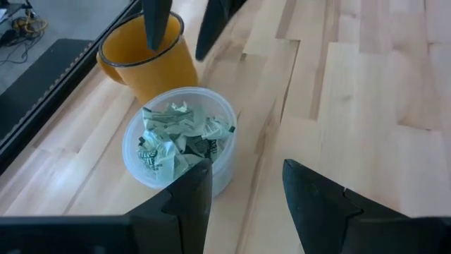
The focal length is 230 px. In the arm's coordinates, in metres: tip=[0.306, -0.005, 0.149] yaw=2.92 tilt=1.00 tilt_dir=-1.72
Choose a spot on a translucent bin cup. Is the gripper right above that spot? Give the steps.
Translucent bin cup: pixel (194, 95)
Going straight down, the gripper lands at: (253, 237)
Gap right in the image: about -0.049 m
Gap up in the image: about 0.111 m
Image right, in the arm's axes = (cos(yaw), sin(yaw)) = (cos(2.92), sin(2.92)) = (-0.976, 0.220)
Image up, in the arm's axes = (-sin(yaw), cos(yaw)) = (-0.220, -0.976)
Move = gap right * image right + gap up * image up = -0.049 * (-0.976, 0.220) + 0.111 * (-0.220, -0.976) = (0.023, -0.119) m
Target = tip + move = (0.306, -0.005) + (0.023, -0.119) = (0.329, -0.124) m
Distance to move = sqrt(0.023^2 + (-0.119)^2) = 0.121 m
Lined up (within 0.02 m)? 0.121 >= 0.02, so no
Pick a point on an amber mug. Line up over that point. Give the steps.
Amber mug: pixel (156, 71)
Going straight down, the gripper lands at: (253, 237)
Gap right in the image: about -0.103 m
Gap up in the image: about 0.167 m
Image right, in the arm's axes = (cos(yaw), sin(yaw)) = (cos(2.92), sin(2.92)) = (-0.976, 0.220)
Image up, in the arm's axes = (-sin(yaw), cos(yaw)) = (-0.220, -0.976)
Move = gap right * image right + gap up * image up = -0.103 * (-0.976, 0.220) + 0.167 * (-0.220, -0.976) = (0.064, -0.186) m
Target = tip + move = (0.306, -0.005) + (0.064, -0.186) = (0.370, -0.191) m
Distance to move = sqrt(0.064^2 + (-0.186)^2) = 0.197 m
Lined up before moving (within 0.02 m)? 0.197 >= 0.02, so no
